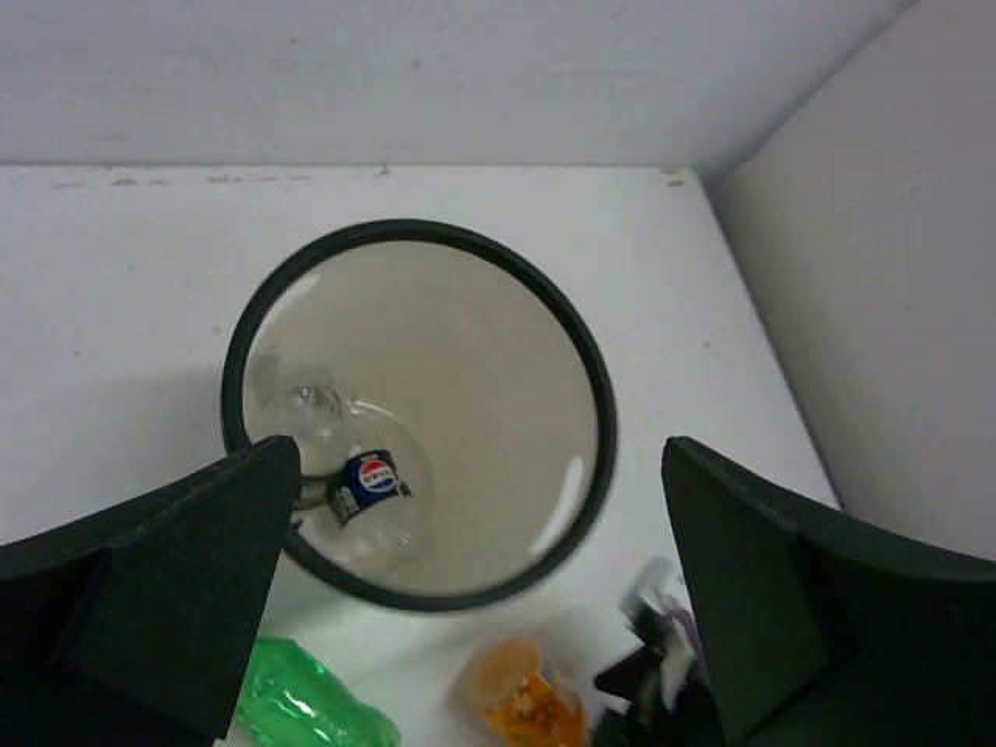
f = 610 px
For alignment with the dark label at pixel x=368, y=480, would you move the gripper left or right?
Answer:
left
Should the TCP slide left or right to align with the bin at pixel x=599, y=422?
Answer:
right
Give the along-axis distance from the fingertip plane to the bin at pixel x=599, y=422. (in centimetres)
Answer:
10.9 centimetres
